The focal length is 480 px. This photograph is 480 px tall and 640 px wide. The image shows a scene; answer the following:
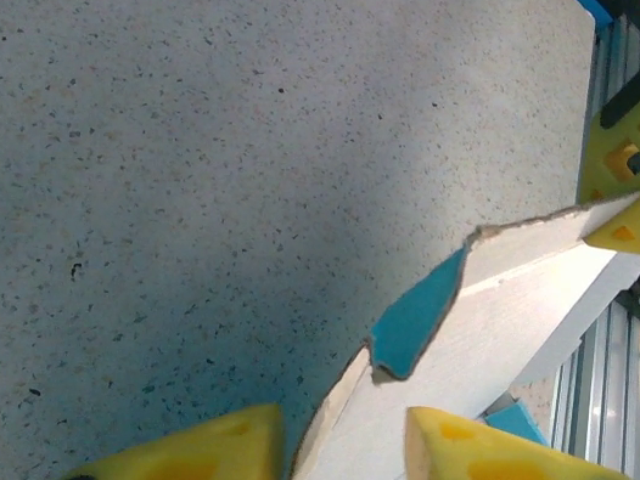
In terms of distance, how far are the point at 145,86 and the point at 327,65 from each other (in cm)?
12.5

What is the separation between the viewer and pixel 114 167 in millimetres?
233

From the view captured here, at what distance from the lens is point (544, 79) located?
0.459m

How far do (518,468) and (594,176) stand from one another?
102mm

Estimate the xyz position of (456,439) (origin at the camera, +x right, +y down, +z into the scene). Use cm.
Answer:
(2.2, 3.2, 7.4)

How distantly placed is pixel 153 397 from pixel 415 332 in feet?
0.558

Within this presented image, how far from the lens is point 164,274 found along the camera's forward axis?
228mm

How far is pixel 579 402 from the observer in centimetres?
34.6

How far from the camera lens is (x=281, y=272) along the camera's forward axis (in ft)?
0.846

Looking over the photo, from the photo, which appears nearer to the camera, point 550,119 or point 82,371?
point 82,371

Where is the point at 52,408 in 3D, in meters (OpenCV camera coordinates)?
(-0.107, 0.068, 0.190)

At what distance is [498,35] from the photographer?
1.447ft

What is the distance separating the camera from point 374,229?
0.298 metres

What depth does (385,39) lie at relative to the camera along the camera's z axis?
1.180 feet

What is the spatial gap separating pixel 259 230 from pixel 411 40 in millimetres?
218

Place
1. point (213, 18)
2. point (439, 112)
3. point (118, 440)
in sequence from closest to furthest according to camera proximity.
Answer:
1. point (118, 440)
2. point (213, 18)
3. point (439, 112)

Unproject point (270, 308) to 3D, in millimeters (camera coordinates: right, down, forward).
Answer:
(-26, 36, 248)

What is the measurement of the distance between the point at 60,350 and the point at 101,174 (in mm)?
83

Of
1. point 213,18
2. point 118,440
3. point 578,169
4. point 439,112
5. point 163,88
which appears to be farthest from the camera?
point 578,169

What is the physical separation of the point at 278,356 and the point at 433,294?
178 mm

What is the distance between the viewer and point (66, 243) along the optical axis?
212 millimetres

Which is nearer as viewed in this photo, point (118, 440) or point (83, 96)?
point (118, 440)

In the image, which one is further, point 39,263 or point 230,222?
point 230,222
